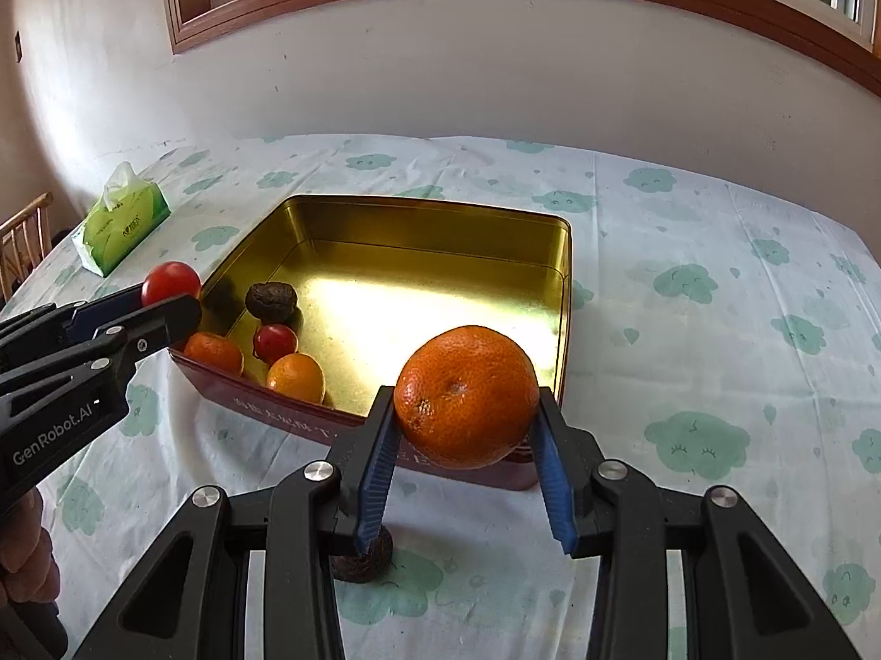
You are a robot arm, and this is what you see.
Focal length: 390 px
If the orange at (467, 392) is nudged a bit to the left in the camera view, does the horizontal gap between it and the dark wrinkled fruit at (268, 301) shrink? yes
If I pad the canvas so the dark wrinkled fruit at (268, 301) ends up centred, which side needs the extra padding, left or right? left
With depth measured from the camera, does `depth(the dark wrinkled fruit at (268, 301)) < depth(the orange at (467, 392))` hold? no
